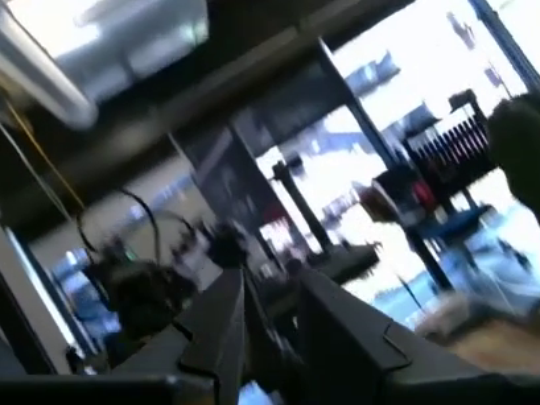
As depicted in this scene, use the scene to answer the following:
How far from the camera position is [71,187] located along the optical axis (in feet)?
11.958

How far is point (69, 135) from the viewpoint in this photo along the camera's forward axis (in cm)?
364.8

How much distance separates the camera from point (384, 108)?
3.754 m

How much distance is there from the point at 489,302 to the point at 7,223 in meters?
3.934

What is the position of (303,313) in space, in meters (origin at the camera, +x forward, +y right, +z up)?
(0.096, 0.007, -0.025)

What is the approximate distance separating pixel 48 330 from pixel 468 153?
133.73 inches

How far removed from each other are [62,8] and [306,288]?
10.087 feet

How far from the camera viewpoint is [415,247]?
3140 mm

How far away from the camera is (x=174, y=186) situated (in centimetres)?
367.9

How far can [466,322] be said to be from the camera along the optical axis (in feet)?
2.597

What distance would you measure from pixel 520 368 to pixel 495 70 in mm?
3638

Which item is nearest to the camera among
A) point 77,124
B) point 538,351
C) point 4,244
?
point 538,351

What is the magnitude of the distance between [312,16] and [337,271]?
10.301 ft

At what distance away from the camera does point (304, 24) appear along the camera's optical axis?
379.1cm

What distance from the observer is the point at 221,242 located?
0.836 meters

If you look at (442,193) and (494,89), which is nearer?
(442,193)

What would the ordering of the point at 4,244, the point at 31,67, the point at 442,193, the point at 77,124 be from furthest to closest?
the point at 4,244, the point at 77,124, the point at 442,193, the point at 31,67

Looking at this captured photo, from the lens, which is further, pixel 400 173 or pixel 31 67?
pixel 400 173

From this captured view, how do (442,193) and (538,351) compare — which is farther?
(442,193)

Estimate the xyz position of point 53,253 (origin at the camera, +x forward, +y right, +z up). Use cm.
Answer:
(364.3, -193.6, -46.0)

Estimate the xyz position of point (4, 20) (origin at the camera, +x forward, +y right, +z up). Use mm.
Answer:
(1887, -1232, 846)

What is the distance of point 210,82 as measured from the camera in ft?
12.268

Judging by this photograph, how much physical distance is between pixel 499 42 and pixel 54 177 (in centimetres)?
392.5
